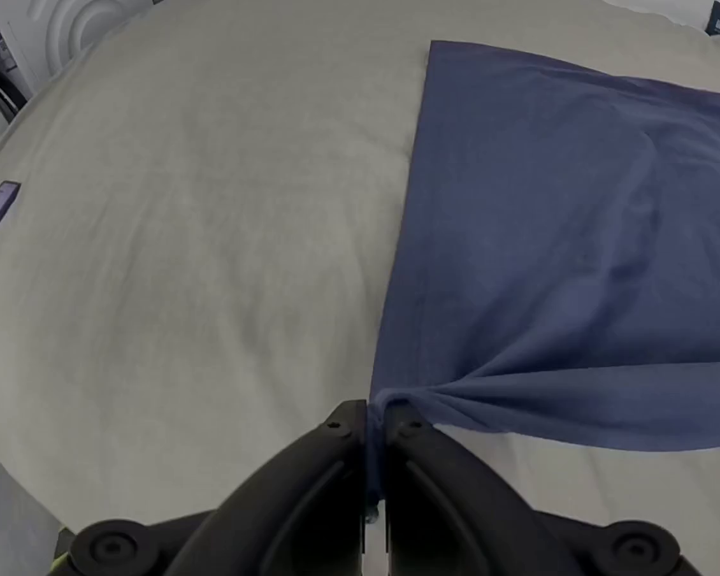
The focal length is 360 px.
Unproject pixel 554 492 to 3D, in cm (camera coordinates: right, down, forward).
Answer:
(10.0, 11.1, 15.5)

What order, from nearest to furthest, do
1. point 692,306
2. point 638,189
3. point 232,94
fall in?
point 692,306 < point 638,189 < point 232,94

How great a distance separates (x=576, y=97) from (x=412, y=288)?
0.286 meters

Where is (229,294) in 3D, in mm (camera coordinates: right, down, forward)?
(-88, 5, 235)

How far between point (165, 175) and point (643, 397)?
402 millimetres

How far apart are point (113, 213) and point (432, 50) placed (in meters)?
0.398

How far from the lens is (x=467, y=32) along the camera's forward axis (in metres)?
0.401

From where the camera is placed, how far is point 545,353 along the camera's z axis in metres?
0.184

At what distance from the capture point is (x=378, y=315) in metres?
0.218

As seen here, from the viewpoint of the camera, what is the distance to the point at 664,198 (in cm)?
22.4

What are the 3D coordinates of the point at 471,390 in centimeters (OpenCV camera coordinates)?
(5.4, 5.1, 16.8)

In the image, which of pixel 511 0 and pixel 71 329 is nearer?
pixel 71 329

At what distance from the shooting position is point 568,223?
0.226 meters

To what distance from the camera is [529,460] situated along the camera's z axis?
166mm

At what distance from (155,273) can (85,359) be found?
0.089 metres

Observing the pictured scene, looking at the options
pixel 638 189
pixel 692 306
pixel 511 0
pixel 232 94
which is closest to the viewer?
pixel 692 306

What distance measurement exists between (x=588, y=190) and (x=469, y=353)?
0.543ft

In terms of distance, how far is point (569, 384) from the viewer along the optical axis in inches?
6.30

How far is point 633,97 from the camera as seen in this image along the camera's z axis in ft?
0.968

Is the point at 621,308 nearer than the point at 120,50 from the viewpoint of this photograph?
Yes

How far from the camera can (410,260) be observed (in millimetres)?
230

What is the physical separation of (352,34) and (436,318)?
426 millimetres

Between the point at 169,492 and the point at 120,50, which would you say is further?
the point at 120,50
